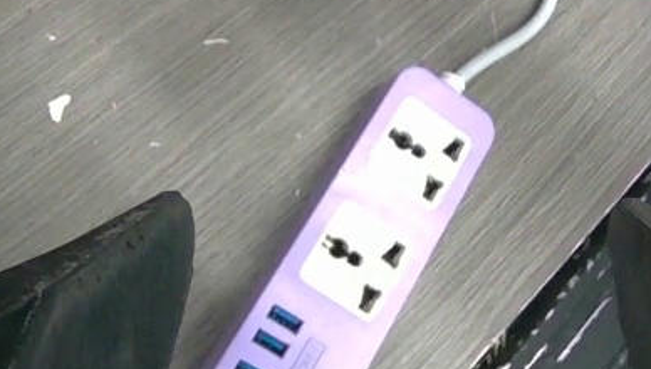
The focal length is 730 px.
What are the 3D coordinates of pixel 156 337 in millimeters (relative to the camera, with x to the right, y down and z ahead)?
(-29, 27, 133)

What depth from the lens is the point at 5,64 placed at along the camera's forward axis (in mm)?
282

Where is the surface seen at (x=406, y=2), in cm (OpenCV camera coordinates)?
(3.8, -8.3, 32.4)

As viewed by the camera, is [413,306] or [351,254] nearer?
[351,254]

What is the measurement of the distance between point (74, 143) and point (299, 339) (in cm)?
11.2

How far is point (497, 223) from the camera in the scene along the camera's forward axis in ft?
1.063

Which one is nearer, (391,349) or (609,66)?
(391,349)

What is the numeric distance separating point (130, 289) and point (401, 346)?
0.203 m

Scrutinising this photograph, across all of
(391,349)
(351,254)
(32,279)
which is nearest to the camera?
(32,279)

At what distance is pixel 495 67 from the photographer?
1.091ft

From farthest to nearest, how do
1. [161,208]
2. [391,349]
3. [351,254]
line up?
[391,349]
[351,254]
[161,208]

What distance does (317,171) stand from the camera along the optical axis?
307 millimetres

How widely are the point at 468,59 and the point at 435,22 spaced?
23mm

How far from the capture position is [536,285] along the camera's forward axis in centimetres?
32.6

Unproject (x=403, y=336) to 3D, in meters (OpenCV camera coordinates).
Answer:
(0.034, 0.063, 0.308)

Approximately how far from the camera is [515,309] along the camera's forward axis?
1.059 ft

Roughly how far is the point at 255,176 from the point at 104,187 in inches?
2.24

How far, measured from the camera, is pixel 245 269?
296mm

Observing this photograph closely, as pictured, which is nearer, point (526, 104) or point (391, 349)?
point (391, 349)

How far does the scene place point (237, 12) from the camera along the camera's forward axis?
30.5 cm

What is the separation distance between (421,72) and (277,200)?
7.8cm

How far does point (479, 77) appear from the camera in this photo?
0.330 metres

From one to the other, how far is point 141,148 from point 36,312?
0.664 feet
